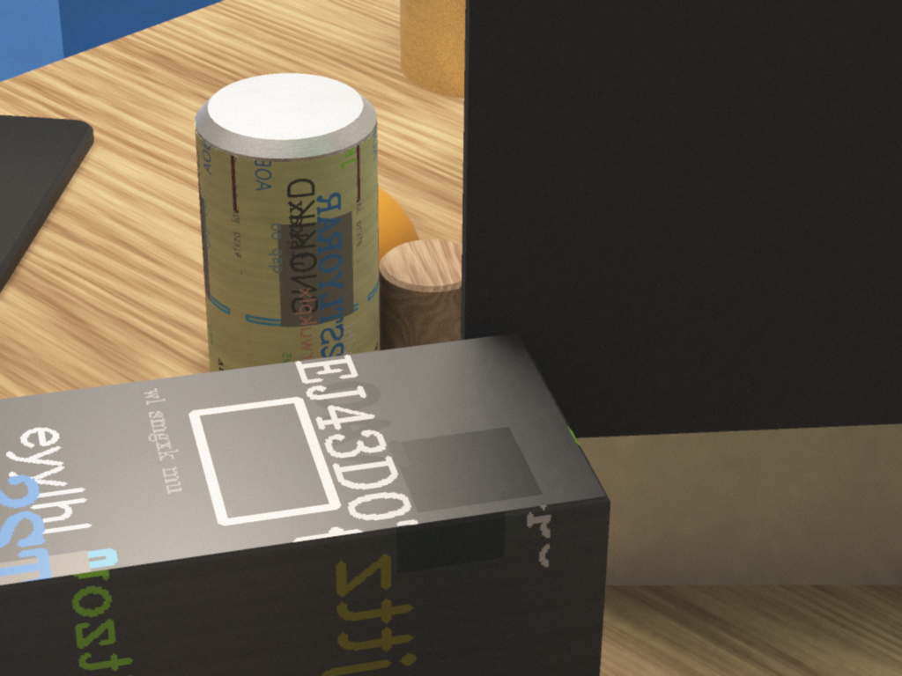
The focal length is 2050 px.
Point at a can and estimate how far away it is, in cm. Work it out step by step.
Position in the image: (288, 221)
Edges: (200, 225), (378, 214)
Size in pixels = √((378 - 200)² + (225 - 214)²) = 178 px
True size ≈ 5.2 cm
Distance from the camera = focal length × true size / size in pixels = 2050 × 5.2 / 178 = 59.9 cm
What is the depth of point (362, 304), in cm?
61.4
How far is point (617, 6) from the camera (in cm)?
40.6
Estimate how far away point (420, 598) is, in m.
0.39
